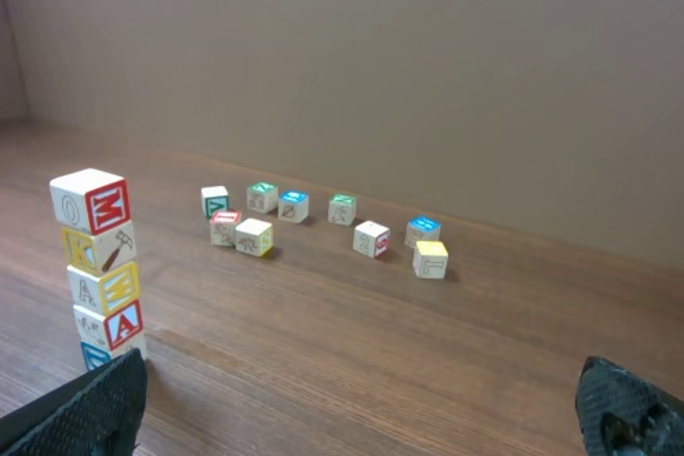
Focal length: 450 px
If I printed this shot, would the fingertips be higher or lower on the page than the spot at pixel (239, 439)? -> The fingertips are higher in the shot.
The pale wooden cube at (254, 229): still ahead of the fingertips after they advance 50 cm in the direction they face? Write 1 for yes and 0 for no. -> 0
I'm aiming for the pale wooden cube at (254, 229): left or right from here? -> It's left for the pale wooden cube at (254, 229).
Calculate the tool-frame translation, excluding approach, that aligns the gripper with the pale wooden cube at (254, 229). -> Go 12.2 cm left and 14.9 cm down.
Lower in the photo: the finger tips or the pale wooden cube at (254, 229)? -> In the photo, the finger tips appear lower than the pale wooden cube at (254, 229).
